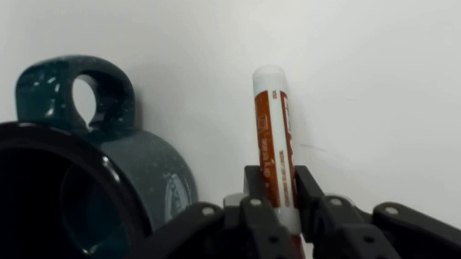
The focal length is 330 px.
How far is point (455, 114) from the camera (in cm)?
18.1
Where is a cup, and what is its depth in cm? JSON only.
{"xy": [148, 164], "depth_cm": 14.9}
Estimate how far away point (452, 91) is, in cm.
18.0
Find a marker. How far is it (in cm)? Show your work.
Pixel: (273, 132)
Edge pixels: (260, 164), (292, 161)
Size in pixels = √((292 - 260)² + (164 - 161)²) = 32 px
True size ≈ 1.6 cm
Distance = focal length × true size / size in pixels = 330 × 1.6 / 32 = 16.5 cm
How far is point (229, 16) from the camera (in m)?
0.195
